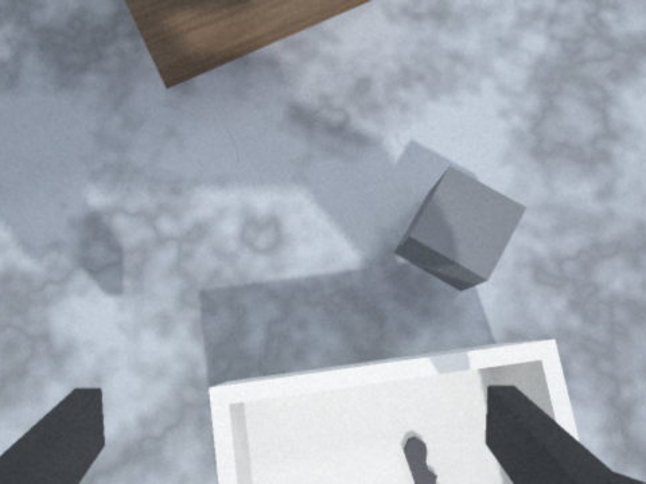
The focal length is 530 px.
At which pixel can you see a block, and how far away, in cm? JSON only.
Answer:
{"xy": [460, 230], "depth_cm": 18.4}

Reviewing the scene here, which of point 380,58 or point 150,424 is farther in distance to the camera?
point 380,58

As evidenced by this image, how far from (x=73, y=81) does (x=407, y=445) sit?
0.198m

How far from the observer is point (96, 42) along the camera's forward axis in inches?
8.85

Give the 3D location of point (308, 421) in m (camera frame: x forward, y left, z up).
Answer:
(0.193, 0.005, -0.065)

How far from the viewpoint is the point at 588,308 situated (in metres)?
0.211

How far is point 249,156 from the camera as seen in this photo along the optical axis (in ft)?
0.713

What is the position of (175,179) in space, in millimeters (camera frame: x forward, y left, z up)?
(213, 60, 26)

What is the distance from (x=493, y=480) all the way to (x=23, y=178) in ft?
0.703

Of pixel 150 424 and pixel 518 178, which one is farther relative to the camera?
pixel 518 178

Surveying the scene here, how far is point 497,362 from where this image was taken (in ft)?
0.520

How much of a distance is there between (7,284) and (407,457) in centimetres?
16.4

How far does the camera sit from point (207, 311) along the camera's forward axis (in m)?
0.203

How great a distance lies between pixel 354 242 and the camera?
212 mm

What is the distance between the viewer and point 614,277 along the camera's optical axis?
21.4cm

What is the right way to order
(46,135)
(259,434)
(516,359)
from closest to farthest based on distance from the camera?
(516,359), (259,434), (46,135)

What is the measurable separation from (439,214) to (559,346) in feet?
0.240

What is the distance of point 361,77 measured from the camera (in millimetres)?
228
